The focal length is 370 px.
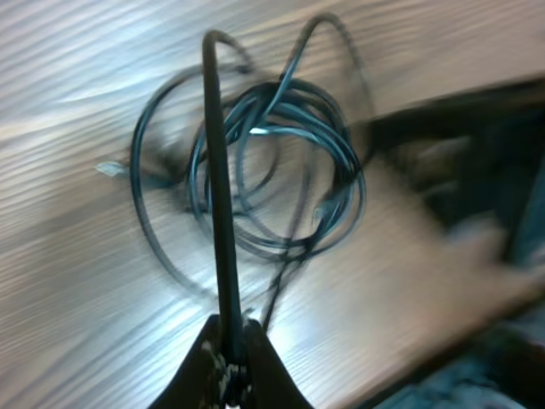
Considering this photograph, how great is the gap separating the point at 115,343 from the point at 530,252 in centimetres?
27.9

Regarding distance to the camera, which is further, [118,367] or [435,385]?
[435,385]

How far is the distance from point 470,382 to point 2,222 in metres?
0.454

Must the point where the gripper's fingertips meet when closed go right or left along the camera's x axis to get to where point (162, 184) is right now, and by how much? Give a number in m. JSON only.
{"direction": "left", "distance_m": 0.076}

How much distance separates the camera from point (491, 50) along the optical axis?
1.242ft

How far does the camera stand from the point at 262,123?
299 millimetres

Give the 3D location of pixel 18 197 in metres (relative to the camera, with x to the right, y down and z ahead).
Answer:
(-0.178, -0.005, 0.243)

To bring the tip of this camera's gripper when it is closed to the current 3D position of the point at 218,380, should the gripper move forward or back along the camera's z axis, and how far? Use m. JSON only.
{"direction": "back", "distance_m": 0.029}

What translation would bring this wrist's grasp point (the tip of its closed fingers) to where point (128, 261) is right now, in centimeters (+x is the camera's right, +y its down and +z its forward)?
(-10.3, 1.1, 18.4)

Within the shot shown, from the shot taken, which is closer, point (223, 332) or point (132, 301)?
point (223, 332)

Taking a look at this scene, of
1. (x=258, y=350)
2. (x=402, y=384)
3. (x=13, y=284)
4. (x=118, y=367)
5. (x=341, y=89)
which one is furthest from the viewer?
(x=402, y=384)

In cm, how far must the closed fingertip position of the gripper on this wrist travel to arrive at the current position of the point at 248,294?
23.3

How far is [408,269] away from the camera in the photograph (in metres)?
0.385

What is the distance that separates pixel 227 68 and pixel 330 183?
133 millimetres

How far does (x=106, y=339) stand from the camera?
0.282 meters

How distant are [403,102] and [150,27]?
23.0 centimetres

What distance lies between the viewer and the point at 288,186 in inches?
12.62

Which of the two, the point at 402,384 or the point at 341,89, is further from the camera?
the point at 402,384

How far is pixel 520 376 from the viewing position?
356 millimetres

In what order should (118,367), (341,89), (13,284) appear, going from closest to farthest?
1. (13,284)
2. (118,367)
3. (341,89)

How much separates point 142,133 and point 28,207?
96 millimetres

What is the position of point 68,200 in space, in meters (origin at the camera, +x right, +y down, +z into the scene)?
(-0.148, -0.003, 0.255)

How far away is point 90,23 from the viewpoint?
24.3cm

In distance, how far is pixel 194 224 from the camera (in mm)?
294

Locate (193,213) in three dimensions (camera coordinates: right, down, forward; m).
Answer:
(-0.064, 0.007, 0.292)

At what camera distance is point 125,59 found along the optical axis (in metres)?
0.255

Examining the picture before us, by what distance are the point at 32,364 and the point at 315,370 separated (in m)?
0.248
